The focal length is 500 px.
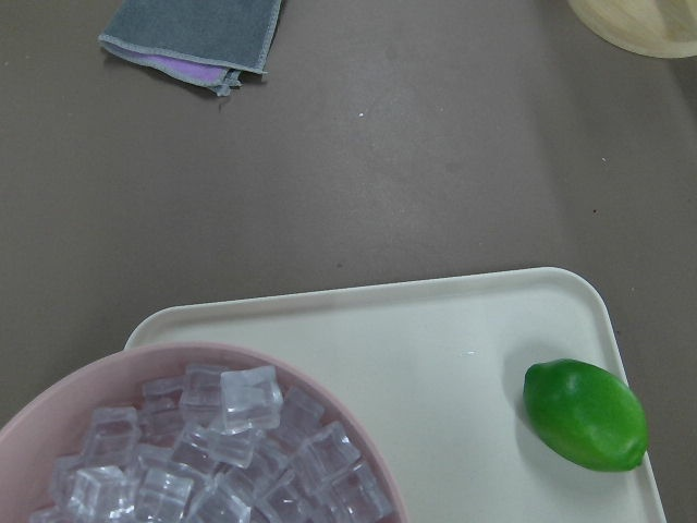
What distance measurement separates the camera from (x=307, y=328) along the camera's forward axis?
328 mm

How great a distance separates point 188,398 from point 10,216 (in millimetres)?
223

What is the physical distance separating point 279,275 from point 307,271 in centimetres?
1.9

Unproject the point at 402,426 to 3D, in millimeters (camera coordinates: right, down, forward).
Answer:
(32, 102, 308)

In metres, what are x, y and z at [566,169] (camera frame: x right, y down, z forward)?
(0.158, -0.066, 0.367)

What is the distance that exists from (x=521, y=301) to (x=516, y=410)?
0.070 m

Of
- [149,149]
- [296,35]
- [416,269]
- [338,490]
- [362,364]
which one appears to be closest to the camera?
[338,490]

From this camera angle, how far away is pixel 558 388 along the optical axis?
0.276 meters

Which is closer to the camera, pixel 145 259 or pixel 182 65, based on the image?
pixel 145 259

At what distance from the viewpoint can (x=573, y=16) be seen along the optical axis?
413mm

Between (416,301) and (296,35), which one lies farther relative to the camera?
(296,35)

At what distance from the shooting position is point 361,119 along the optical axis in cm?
38.3

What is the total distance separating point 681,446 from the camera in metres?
0.305

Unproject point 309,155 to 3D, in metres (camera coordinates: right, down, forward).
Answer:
(-0.030, -0.078, 0.373)

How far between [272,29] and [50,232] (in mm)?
228

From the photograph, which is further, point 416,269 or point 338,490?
point 416,269

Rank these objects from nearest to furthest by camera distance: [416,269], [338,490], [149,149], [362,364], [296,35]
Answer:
[338,490] → [362,364] → [416,269] → [149,149] → [296,35]

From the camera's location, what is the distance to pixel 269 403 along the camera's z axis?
0.710 feet

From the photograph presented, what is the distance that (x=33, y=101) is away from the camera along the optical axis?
391 millimetres

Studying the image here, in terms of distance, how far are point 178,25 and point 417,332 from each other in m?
0.306

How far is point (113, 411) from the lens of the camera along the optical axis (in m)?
0.249

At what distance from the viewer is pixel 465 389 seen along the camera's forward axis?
0.315 metres

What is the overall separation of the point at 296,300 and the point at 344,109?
15.6 cm
